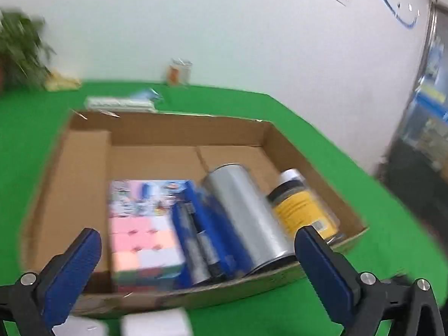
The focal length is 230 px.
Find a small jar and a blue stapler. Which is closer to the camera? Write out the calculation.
Small jar: at (180, 71), depth ≈ 90.5 cm
Blue stapler: at (208, 235), depth ≈ 25.2 cm
Compare the depths: 25.2 < 90.5
Answer: blue stapler
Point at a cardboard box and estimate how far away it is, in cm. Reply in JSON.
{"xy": [155, 128], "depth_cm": 47.2}
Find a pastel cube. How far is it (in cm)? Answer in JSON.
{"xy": [144, 254], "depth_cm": 18.2}
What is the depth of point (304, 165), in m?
0.426
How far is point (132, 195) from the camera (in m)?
0.318
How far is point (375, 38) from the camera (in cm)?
118.3
